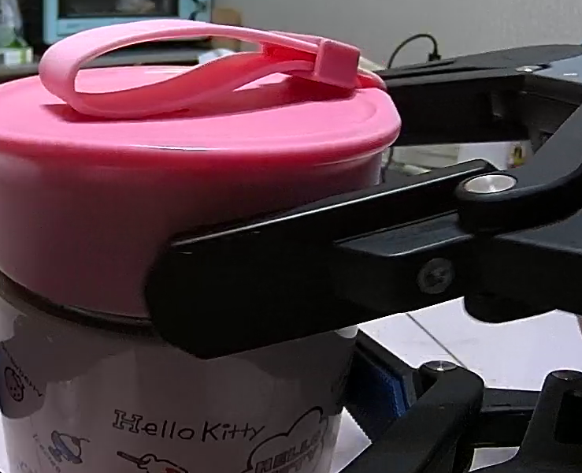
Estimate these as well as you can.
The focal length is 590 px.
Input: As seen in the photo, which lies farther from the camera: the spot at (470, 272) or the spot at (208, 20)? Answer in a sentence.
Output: I'd go with the spot at (208, 20).
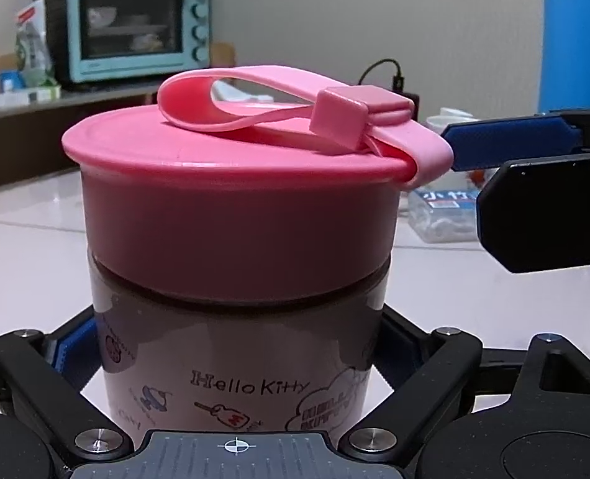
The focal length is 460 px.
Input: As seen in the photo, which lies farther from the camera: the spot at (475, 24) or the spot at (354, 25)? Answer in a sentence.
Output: I'd go with the spot at (354, 25).
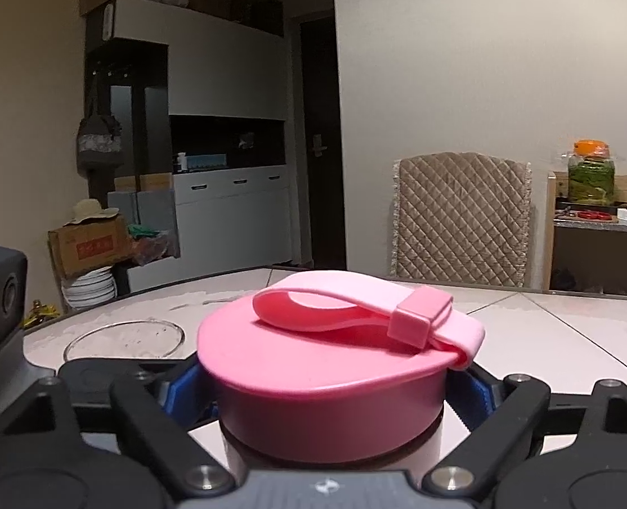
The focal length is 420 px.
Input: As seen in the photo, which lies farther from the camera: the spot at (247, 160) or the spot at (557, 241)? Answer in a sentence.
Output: I'd go with the spot at (247, 160).
